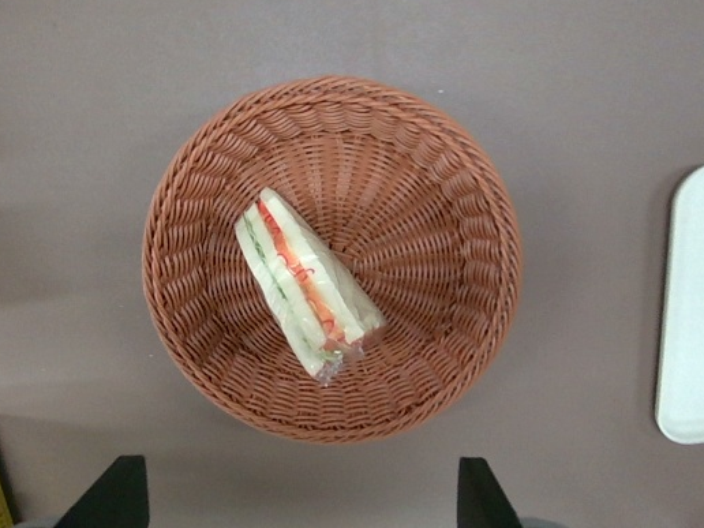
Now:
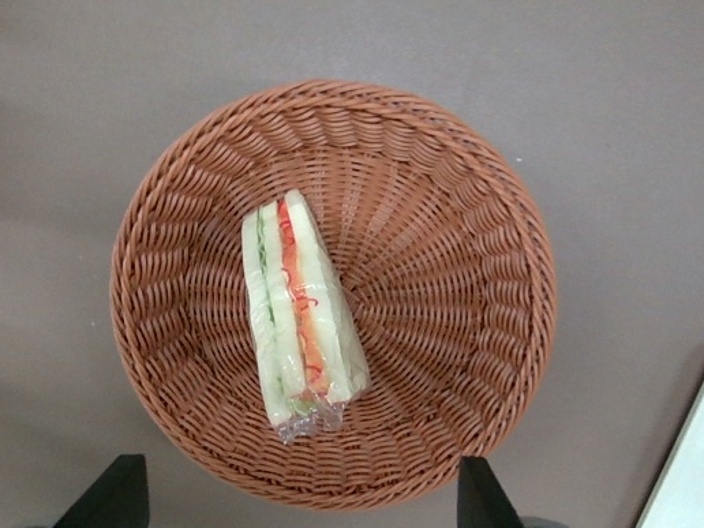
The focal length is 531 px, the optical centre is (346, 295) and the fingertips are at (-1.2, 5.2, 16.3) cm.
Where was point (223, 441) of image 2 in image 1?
[286, 410]
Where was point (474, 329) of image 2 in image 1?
[456, 246]
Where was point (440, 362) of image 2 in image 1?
[438, 283]
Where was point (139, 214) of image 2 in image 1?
[153, 254]
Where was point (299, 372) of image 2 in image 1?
[317, 328]
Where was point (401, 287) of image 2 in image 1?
[382, 233]
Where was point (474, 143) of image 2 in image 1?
[392, 96]
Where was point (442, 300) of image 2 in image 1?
[420, 232]
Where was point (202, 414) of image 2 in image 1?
[262, 394]
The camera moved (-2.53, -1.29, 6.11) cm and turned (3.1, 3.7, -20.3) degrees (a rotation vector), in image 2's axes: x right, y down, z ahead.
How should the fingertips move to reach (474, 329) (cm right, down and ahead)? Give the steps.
In image 1: (456, 246)
Lens distortion: small
With the camera's turn undone = (456, 246) rotated by (-3.1, -3.7, 20.3) degrees = (426, 309)
Disparity in x = 426 - 474 = -48 px
Pixels from centre = 426 - 346 = 80 px
Depth = (focal length * move right - pixels from centre * move ahead) / disparity = (531 * (-2.53) - 80 * 6.11) / (-48) = (-1343.43 - 488.8) / (-48) = -1832.23 / (-48) = 38.2 cm
Right of the camera = (x - centre x) * depth / focal length = (474 - 346) * 38.2 / 531 = 9.2 cm
Down from the camera = (y - centre y) * depth / focal length = (329 - 295) * 38.2 / 531 = 2.4 cm
From the fingertips = (right, down, depth) - fingertips = (9.2, 2.4, 38.2) - (-1.2, 5.2, 16.3) = (10.4, -2.8, 21.9) cm
Is that point where the fingertips would close? no
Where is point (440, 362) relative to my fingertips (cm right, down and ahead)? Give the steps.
In image 1: (438, 283)
Lens distortion: small
With the camera's turn undone = (438, 283) rotated by (-3.1, -3.7, 20.3) degrees = (397, 338)
Disparity in x = 397 - 440 = -43 px
Pixels from centre = 397 - 346 = 51 px
Depth = (focal length * move right - pixels from centre * move ahead) / disparity = (531 * (-2.53) - 51 * 6.11) / (-43) = (-1343.43 - 311.61) / (-43) = -1655.04 / (-43) = 38.5 cm
Right of the camera = (x - centre x) * depth / focal length = (440 - 346) * 38.5 / 531 = 6.8 cm
Down from the camera = (y - centre y) * depth / focal length = (362 - 295) * 38.5 / 531 = 4.9 cm
From the fingertips = (right, down, depth) - fingertips = (6.8, 4.9, 38.5) - (-1.2, 5.2, 16.3) = (8.0, -0.3, 22.2) cm
Is that point where the fingertips would close? no
